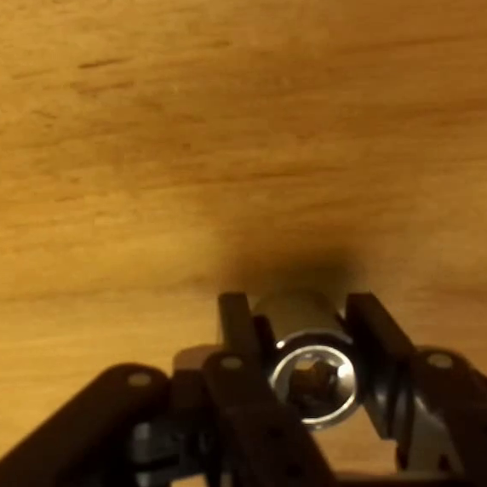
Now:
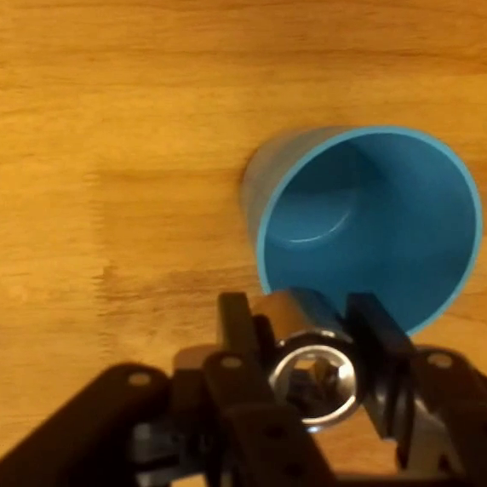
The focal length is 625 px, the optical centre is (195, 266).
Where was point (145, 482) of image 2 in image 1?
on the gripper
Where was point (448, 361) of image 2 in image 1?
on the gripper
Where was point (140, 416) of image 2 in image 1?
on the gripper
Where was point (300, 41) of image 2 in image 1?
out of view
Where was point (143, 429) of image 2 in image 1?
on the gripper
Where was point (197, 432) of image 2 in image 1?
on the gripper
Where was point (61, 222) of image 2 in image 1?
hidden
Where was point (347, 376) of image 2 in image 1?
moved
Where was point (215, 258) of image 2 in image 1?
out of view
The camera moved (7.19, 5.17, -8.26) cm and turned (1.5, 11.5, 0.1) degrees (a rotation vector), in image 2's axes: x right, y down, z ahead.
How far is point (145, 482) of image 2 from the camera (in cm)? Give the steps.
Same point in image 1: it moves with the camera, so can't triangulate
Depth ≈ 11.8 cm
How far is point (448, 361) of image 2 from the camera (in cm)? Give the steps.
Same point in image 1: it moves with the camera, so can't triangulate
Depth ≈ 12.8 cm
